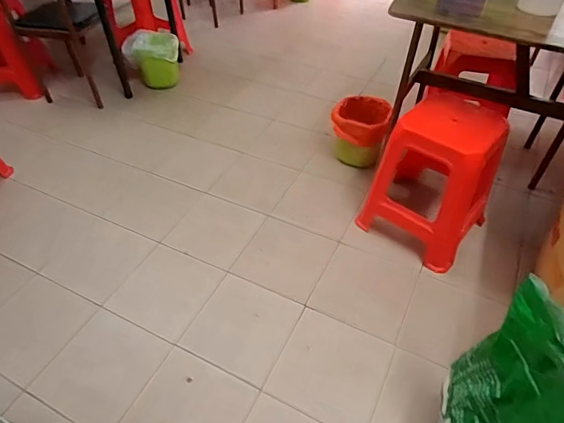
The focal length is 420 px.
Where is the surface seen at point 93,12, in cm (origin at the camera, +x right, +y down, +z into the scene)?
(-96.1, -101.2, 212.0)

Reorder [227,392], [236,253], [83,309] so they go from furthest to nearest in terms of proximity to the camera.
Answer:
[236,253] > [83,309] > [227,392]

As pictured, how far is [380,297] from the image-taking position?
136.8 cm

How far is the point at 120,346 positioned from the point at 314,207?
835 mm

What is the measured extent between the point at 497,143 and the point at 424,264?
46.9 cm

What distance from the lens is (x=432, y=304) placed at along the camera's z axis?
4.433ft

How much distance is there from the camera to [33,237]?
4.839ft

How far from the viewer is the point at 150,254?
56.55 inches

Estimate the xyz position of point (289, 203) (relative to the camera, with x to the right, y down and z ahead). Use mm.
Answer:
(30, -30, 1632)

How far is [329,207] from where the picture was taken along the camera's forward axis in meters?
1.625

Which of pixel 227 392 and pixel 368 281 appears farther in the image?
pixel 368 281

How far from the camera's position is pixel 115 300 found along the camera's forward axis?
1323 millimetres

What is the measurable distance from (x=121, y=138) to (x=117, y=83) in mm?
412

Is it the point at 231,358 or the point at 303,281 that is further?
the point at 303,281

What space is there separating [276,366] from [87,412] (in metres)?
0.528

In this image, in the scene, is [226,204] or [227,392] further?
[226,204]

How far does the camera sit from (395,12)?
1206 millimetres

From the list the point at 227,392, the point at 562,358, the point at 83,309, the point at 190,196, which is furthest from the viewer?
the point at 190,196

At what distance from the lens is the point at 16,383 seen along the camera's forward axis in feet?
3.835

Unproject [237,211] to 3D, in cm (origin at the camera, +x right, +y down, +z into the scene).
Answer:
(-16.7, -0.1, 158.2)

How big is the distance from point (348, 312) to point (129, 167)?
3.421 feet

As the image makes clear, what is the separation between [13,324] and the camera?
1292 mm

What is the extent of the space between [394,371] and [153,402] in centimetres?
67.7
